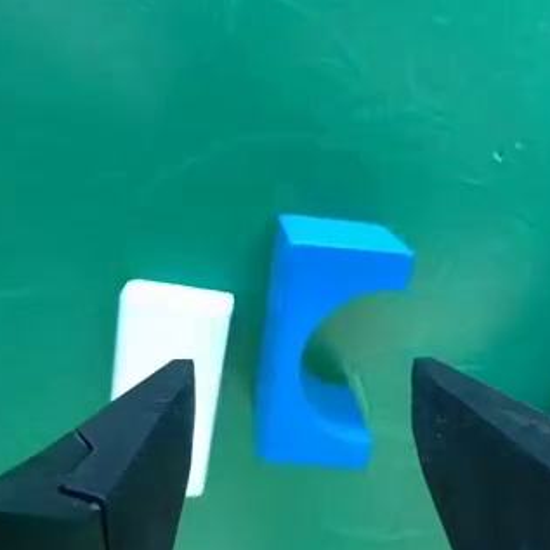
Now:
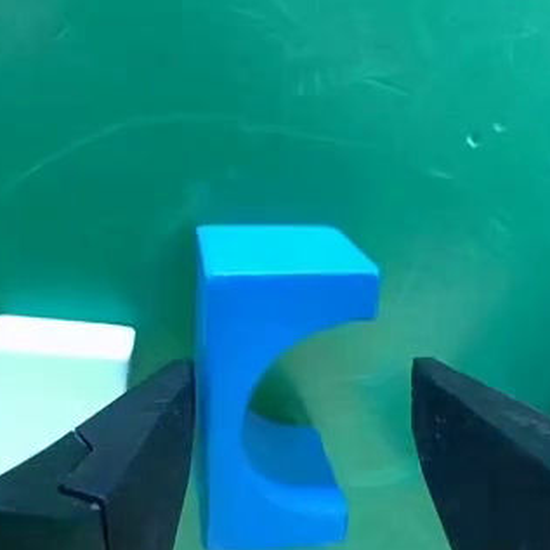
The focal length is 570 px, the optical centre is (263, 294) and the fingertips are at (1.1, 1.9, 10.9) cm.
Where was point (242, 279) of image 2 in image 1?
[304, 250]
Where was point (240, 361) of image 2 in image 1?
[299, 316]
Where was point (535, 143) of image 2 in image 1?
out of view
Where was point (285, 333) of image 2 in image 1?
[335, 297]
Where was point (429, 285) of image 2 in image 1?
[462, 271]
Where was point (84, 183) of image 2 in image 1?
[202, 183]
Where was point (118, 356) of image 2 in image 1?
[222, 314]
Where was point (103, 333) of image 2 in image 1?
[210, 297]
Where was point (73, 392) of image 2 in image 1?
[185, 340]
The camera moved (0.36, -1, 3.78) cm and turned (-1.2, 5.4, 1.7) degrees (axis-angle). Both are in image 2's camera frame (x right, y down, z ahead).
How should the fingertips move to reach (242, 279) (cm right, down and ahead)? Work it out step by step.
Same point in image 1: (304, 250)
Lens distortion: small
With the camera's turn undone = (304, 250) rotated by (1.2, -5.4, -1.7) degrees = (249, 238)
Parallax in y = 238 - 279 = -41 px
Pixels from centre = 238 - 294 = -56 px
Depth = (focal length × move down - pixels from centre × move ahead) / parallax = (570 × (-1) - (-56) × 3.78) / (-41) = (-570 - (-211.68)) / (-41) = -358.32 / (-41) = 8.7 cm
Right of the camera = (x - centre x) × depth / focal length = (242 - 263) × 8.7 / 570 = -0.3 cm
Down from the camera = (y - centre y) × depth / focal length = (279 - 294) × 8.7 / 570 = -0.2 cm
Offset = (right, down, depth) - fingertips = (-0.3, -0.2, 8.7) - (1.1, 1.9, 10.9) = (-1.4, -2.1, -2.2) cm
Would closing now pinch that exact spot? no
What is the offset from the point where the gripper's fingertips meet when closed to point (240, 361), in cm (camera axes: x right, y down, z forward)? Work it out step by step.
Same point in image 1: (299, 316)
Lens distortion: small
With the camera's turn undone = (299, 316) rotated by (1.2, -5.4, -1.7) degrees = (246, 304)
Parallax in y = 304 - 361 = -57 px
Pixels from centre = 304 - 294 = 10 px
Depth = (focal length × move down - pixels from centre × move ahead) / parallax = (570 × (-1) - 10 × 3.78) / (-57) = (-570 - 37.8) / (-57) = -607.8 / (-57) = 10.7 cm
Right of the camera = (x - centre x) × depth / focal length = (240 - 263) × 10.7 / 570 = -0.4 cm
Down from the camera = (y - centre y) × depth / focal length = (361 - 294) × 10.7 / 570 = 1.3 cm
Offset = (right, down, depth) - fingertips = (-0.4, 1.3, 10.7) - (1.1, 1.9, 10.9) = (-1.5, -0.6, -0.2) cm
Would closing now pinch that exact spot? yes
